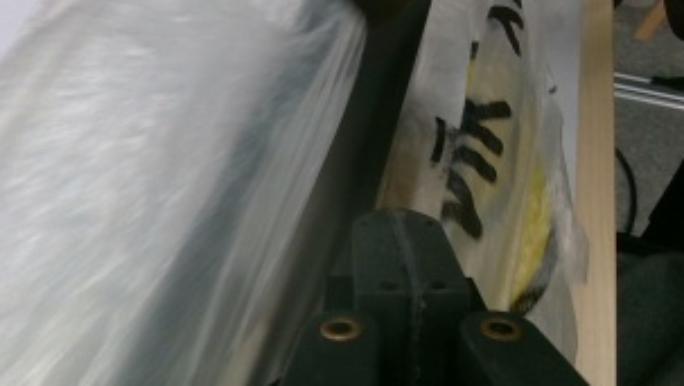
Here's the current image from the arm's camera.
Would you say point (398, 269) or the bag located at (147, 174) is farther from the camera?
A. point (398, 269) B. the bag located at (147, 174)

B

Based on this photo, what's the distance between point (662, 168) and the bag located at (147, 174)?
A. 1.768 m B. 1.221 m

B

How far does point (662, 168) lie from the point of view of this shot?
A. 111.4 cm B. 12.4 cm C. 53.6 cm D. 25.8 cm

A

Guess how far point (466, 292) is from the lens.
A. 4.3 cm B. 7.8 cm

B

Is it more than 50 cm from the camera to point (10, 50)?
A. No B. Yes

A

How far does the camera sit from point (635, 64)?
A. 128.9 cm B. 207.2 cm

A

